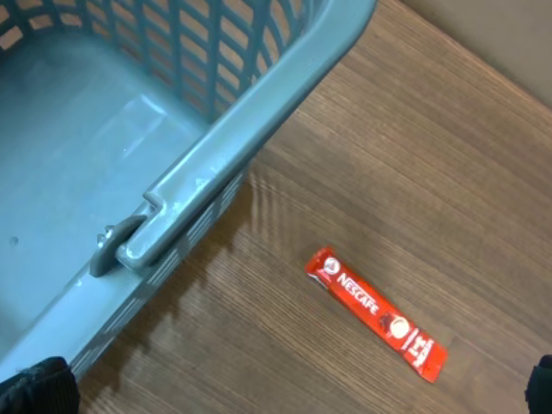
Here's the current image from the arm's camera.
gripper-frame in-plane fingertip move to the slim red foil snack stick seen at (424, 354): 11.0 centimeters to the right, 22.3 centimeters down
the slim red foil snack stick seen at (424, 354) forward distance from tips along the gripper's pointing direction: 25.3 centimeters
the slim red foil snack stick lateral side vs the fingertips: right
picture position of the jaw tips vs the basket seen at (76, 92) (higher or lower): lower
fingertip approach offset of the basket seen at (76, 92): 35.4 centimeters
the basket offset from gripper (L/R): 20.9 centimeters to the left
